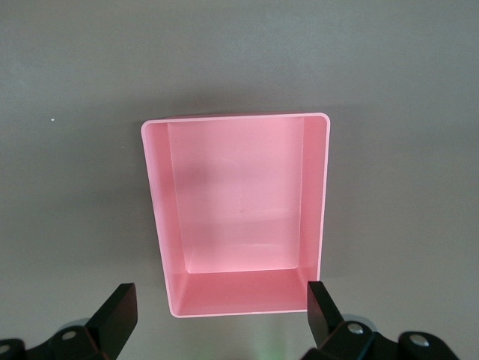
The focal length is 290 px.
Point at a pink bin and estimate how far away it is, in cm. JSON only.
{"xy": [238, 180], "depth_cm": 49.7}
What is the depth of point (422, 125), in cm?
47.0
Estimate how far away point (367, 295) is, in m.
0.59
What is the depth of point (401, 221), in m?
0.53
